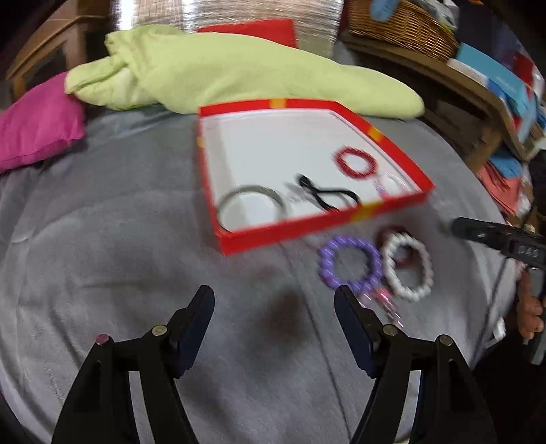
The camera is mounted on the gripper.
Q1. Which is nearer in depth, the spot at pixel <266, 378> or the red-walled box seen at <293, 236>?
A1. That would be the spot at pixel <266, 378>.

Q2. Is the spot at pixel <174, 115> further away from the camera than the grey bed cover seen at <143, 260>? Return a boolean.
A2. True

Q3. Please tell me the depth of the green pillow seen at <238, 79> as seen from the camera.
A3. The camera is 30.4 cm from the green pillow seen at <238, 79>.

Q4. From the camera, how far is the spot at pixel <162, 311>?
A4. It's 13.9 cm away.

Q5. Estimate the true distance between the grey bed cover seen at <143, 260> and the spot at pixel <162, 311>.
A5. It's about 5.3 cm.

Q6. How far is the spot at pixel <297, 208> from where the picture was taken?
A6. Estimated at 20.3 cm.

